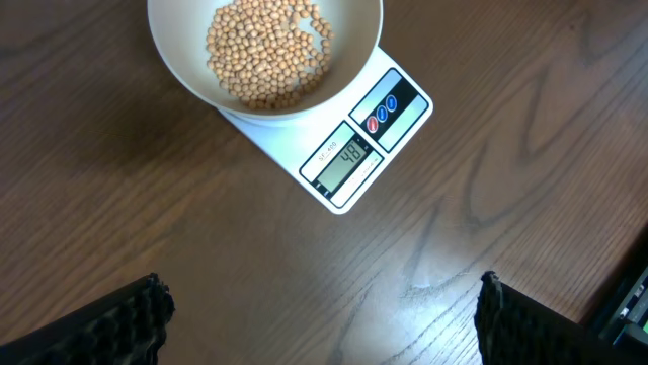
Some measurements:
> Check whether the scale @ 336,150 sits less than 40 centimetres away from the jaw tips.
yes
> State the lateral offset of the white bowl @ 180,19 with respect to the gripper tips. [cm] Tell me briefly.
Roughly 11.3 centimetres left for the white bowl @ 180,19.
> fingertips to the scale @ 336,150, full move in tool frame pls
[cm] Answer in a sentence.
The fingertips will meet the scale @ 336,150 after a gripper-frame move of 1.0 centimetres right, 3.8 centimetres down and 22.5 centimetres forward.
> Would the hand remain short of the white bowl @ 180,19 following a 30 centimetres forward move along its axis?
no
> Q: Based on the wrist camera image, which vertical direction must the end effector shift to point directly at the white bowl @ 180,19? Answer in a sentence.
Nudge it up.
